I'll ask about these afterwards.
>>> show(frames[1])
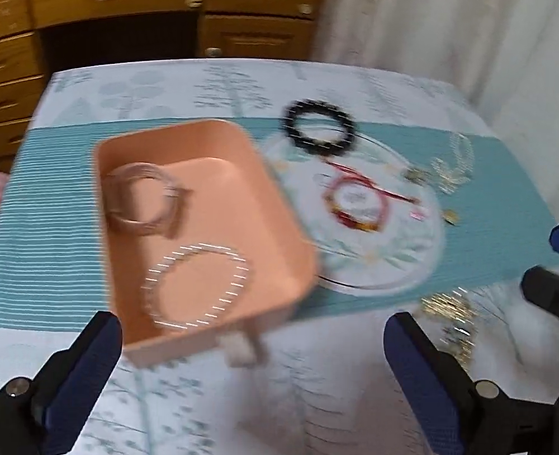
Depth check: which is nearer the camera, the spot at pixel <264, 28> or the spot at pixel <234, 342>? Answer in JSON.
{"result": "spot at pixel <234, 342>"}
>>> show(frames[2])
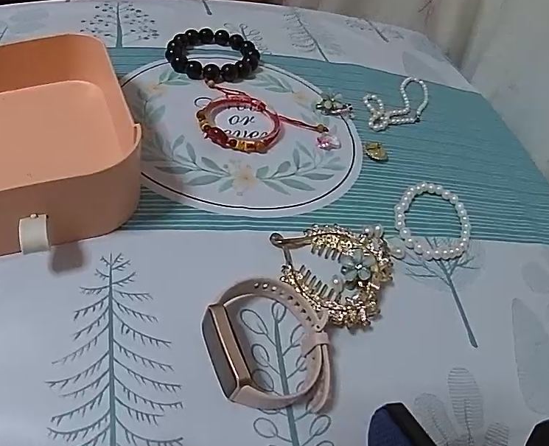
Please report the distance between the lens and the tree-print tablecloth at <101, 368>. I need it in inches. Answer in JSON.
{"result_in": 7.7}
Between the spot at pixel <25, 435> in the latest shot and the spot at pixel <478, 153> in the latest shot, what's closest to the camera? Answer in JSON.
{"result": "spot at pixel <25, 435> in the latest shot"}
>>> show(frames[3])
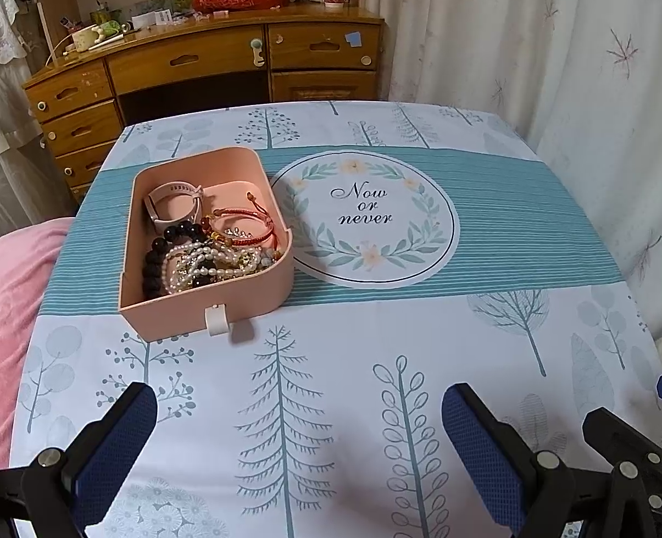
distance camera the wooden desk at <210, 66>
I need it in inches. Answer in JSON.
{"result_in": 32.6}
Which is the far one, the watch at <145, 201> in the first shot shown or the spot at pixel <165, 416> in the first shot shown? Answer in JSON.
{"result": "watch at <145, 201> in the first shot shown"}
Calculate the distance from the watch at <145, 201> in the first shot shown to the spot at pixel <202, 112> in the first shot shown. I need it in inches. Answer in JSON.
{"result_in": 5.4}
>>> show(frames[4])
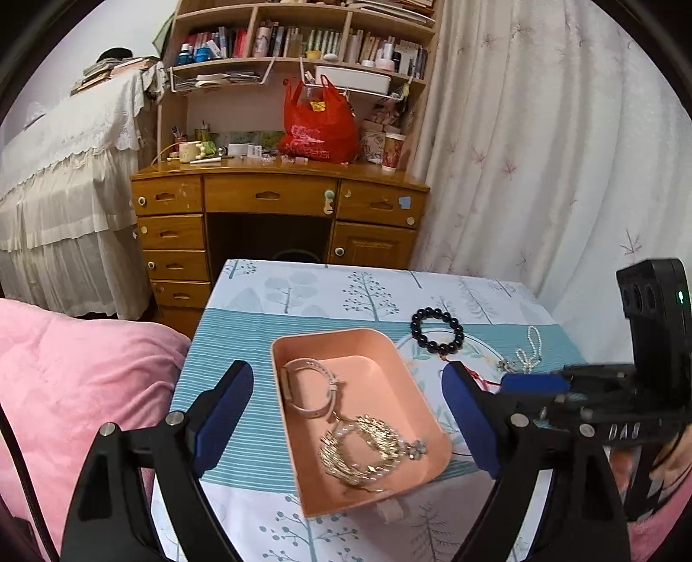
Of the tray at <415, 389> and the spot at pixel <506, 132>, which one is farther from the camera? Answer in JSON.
{"result": "spot at pixel <506, 132>"}
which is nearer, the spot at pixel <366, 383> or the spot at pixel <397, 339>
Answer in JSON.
{"result": "spot at pixel <366, 383>"}
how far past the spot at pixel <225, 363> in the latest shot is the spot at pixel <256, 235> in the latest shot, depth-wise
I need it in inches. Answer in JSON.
{"result_in": 39.1}
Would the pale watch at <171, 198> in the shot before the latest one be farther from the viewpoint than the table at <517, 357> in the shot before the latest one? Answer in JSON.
{"result": true}
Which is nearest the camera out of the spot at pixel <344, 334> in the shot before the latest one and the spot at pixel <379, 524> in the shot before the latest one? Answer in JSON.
{"result": "spot at pixel <379, 524> in the shot before the latest one"}
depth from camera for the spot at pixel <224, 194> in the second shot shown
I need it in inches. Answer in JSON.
{"result_in": 11.4}
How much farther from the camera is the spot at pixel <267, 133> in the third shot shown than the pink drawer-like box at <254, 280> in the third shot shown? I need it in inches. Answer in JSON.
{"result_in": 7.9}
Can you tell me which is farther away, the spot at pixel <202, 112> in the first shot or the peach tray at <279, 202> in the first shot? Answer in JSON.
{"result": "spot at pixel <202, 112> in the first shot"}
